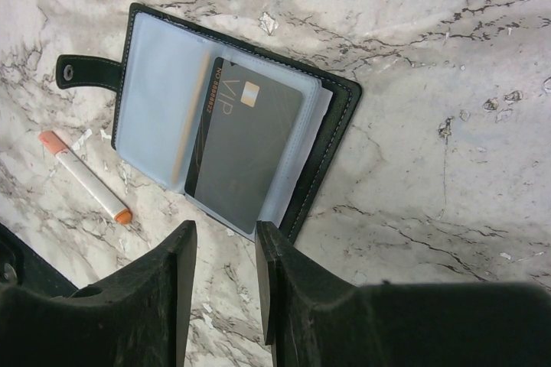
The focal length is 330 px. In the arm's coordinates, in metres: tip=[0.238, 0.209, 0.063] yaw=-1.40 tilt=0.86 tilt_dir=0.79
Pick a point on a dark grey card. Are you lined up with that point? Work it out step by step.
Dark grey card: at (252, 105)
Spot straight below the gripper: (267, 207)
Error right in the picture ~ -0.007 m
Error up in the picture ~ 0.054 m
Picture right, in the arm's axes = (cos(yaw), sin(yaw)) = (cos(-1.40), sin(-1.40)) = (0.170, -0.985)
Picture up, in the arm's axes = (-sin(yaw), cos(yaw)) = (0.985, 0.170)
Move = error right * picture right + error up * picture up = -0.007 * (0.170, -0.985) + 0.054 * (0.985, 0.170) = (0.052, 0.016) m
Goal = tip + move = (0.238, 0.209) + (0.052, 0.016) = (0.290, 0.225) m
Distance to move = sqrt(0.052**2 + 0.016**2) = 0.054 m
Lined up (within 0.02 m)? 0.054 >= 0.02, so no
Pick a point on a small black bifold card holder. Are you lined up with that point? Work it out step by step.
Small black bifold card holder: at (233, 115)
Spot straight below the gripper: (267, 207)
Error right in the picture ~ -0.019 m
Error up in the picture ~ 0.049 m
Picture right, in the arm's axes = (cos(yaw), sin(yaw)) = (cos(-1.40), sin(-1.40)) = (0.170, -0.985)
Picture up, in the arm's axes = (-sin(yaw), cos(yaw)) = (0.985, 0.170)
Move = error right * picture right + error up * picture up = -0.019 * (0.170, -0.985) + 0.049 * (0.985, 0.170) = (0.045, 0.027) m
Goal = tip + move = (0.238, 0.209) + (0.045, 0.027) = (0.283, 0.236) m
Distance to move = sqrt(0.045**2 + 0.027**2) = 0.052 m
Lined up (within 0.02 m)? 0.052 >= 0.02, so no
